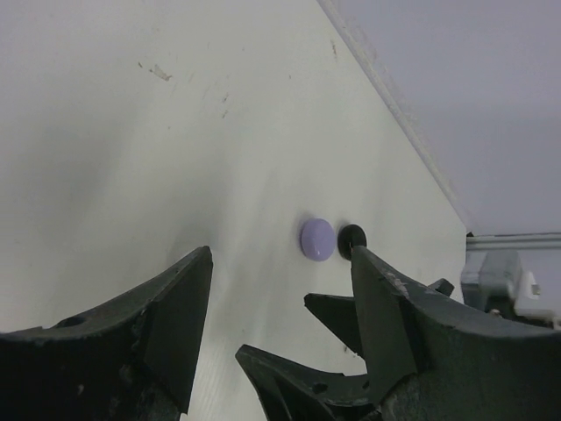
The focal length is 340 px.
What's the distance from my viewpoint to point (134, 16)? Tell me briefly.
263 millimeters or so.
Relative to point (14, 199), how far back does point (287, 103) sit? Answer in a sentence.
Point (287, 103) sits 197 millimeters further back.
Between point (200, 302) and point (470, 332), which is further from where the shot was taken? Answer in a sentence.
Point (200, 302) is further.
